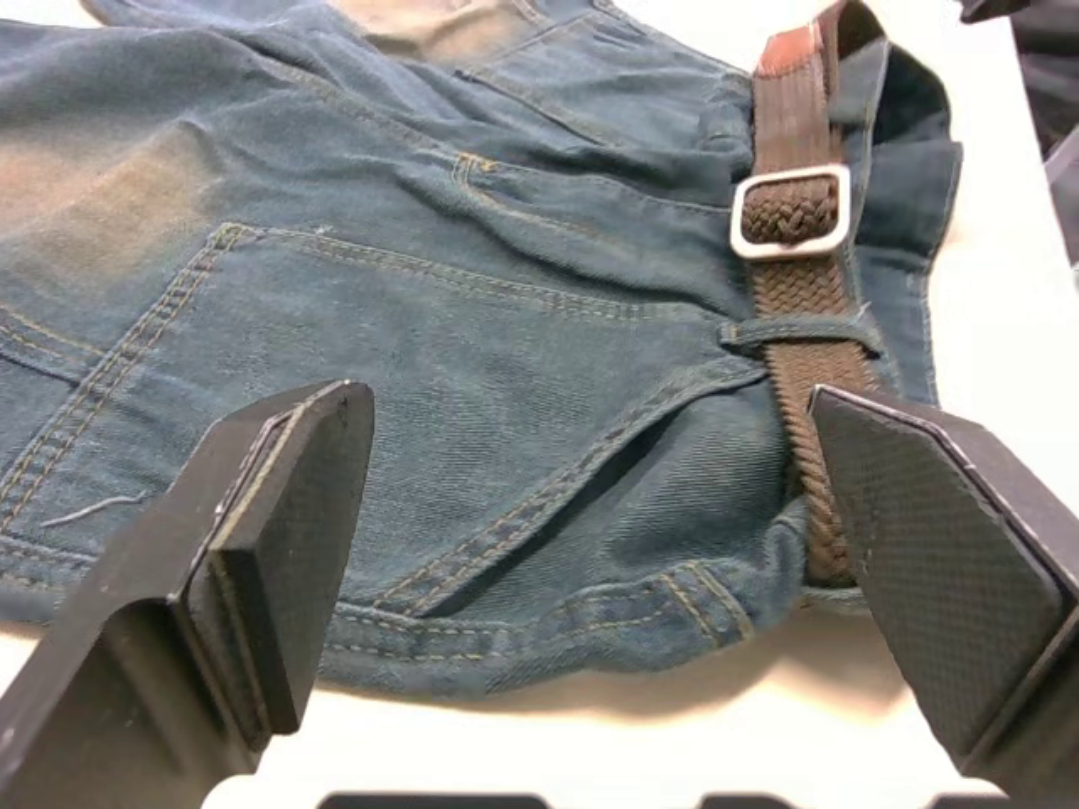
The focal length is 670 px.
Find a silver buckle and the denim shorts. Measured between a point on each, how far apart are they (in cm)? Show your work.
Silver buckle: pixel (773, 251), depth ≈ 24.4 cm
Denim shorts: pixel (456, 206), depth ≈ 28.4 cm
Gap in the image plane ≈ 12.6 cm
Depth gap = 28.4 - 24.4 = 4.0 cm
Straight-line distance = √(gap in the image plane² + depth gap²) = √(12.6² + 4.0²) = 13.2 cm
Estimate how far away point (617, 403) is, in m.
0.223
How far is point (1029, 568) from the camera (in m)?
0.061
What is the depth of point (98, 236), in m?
0.266
